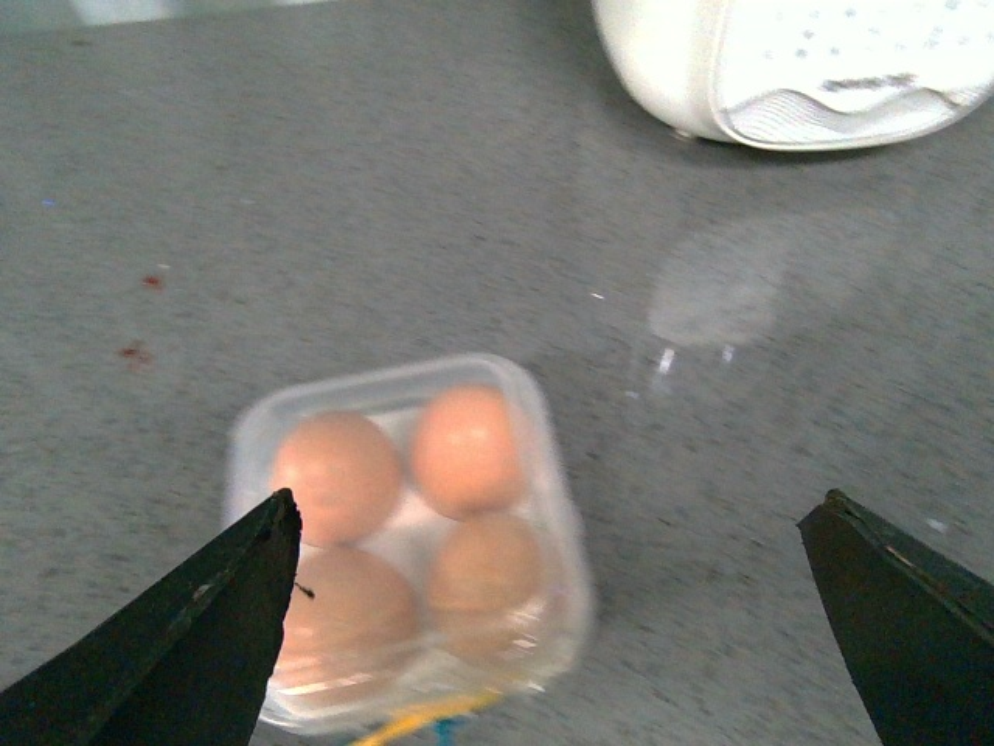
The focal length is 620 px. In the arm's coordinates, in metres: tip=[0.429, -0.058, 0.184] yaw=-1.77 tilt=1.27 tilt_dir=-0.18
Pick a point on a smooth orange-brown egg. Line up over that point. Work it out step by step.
Smooth orange-brown egg: pixel (350, 625)
Where the gripper would land: (549, 718)
Offset right in the image ≈ -0.049 m
Offset up in the image ≈ 0.007 m
Image right, in the arm's axes = (cos(yaw), sin(yaw)) = (cos(-1.77), sin(-1.77)) = (-0.198, -0.980)
Image up, in the arm's axes = (-sin(yaw), cos(yaw)) = (0.980, -0.198)
Move = offset right · image right + offset up · image up = -0.049 · (-0.198, -0.980) + 0.007 · (0.980, -0.198) = (0.017, 0.047) m
Goal = tip + move = (0.429, -0.058) + (0.017, 0.047) = (0.446, -0.011) m
Distance to move = √(0.017² + 0.047²) = 0.050 m
Lined up before moving (within 0.02 m)? 0.050 ≥ 0.02, so no
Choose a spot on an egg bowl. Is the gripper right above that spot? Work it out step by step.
Egg bowl: pixel (357, 676)
Where the gripper would land: (549, 718)
Offset right in the image ≈ -0.049 m
Offset up in the image ≈ -0.002 m
Image right, in the arm's axes = (cos(yaw), sin(yaw)) = (cos(-1.77), sin(-1.77)) = (-0.198, -0.980)
Image up, in the arm's axes = (-sin(yaw), cos(yaw)) = (0.980, -0.198)
Move = offset right · image right + offset up · image up = -0.049 · (-0.198, -0.980) + (-0.002) · (0.980, -0.198) = (0.008, 0.048) m
Goal = tip + move = (0.429, -0.058) + (0.008, 0.048) = (0.437, -0.010) m
Distance to move = √(0.008² + 0.048²) = 0.049 m
Lined up (within 0.02 m)? 0.049 ≥ 0.02, so no
